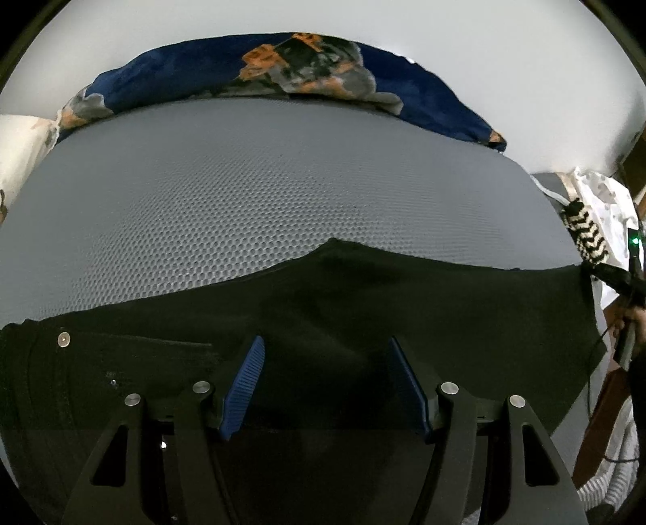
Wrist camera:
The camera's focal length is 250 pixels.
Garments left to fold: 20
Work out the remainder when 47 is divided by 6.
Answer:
The remainder is 5, since 6 times 7 is 42.
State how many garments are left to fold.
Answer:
20 garments
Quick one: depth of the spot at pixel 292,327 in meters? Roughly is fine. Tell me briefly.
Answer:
Roughly 0.14m.
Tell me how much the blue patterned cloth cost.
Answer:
I can't tell what the cloth cost from a photo.
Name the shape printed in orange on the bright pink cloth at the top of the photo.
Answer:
The cloth at the top is dark blue rather than bright pink, and its orange print looks like flowers.
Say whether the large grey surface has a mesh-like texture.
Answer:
Yes, it does.
